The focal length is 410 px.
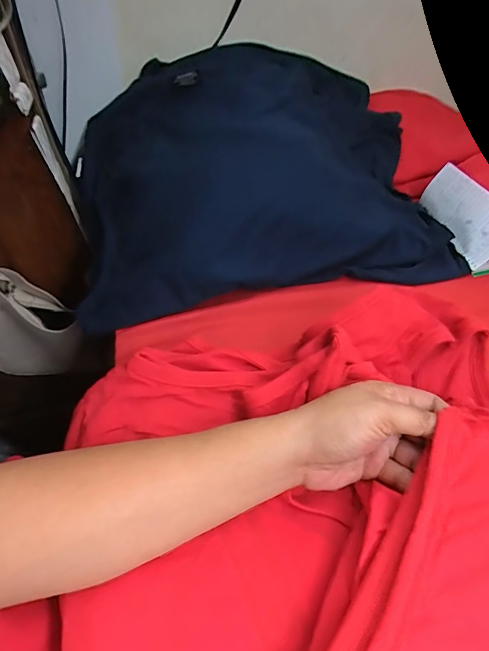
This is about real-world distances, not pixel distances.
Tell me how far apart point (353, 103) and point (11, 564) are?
28.65 inches

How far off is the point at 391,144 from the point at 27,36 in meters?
0.53

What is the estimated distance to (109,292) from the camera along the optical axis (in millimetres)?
483

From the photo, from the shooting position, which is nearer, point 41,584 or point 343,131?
point 41,584

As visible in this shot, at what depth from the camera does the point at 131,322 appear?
0.48 m

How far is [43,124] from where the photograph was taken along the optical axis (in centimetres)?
59.2

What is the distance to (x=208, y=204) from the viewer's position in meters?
0.47

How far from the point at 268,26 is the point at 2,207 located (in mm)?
521

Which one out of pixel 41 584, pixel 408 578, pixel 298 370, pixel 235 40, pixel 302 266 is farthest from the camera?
pixel 235 40

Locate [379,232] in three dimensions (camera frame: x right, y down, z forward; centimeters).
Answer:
(17.2, -11.9, 52.3)

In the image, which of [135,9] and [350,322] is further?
[135,9]

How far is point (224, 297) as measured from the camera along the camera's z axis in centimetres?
48.6

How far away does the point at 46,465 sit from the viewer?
29.2 cm

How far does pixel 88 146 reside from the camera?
652 mm

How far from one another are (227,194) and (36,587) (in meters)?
0.40

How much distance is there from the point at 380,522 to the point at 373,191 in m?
0.42

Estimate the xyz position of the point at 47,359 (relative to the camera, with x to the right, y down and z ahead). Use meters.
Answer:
(-0.372, 0.065, 0.774)

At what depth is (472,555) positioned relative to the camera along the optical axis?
251 mm

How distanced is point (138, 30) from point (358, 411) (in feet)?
2.19

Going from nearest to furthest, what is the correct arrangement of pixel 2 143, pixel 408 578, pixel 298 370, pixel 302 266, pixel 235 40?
1. pixel 408 578
2. pixel 298 370
3. pixel 302 266
4. pixel 2 143
5. pixel 235 40

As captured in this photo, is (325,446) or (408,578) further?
(325,446)

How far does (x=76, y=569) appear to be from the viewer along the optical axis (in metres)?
0.28

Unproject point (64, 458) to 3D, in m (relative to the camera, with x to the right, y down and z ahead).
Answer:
(-0.131, 0.097, 0.298)
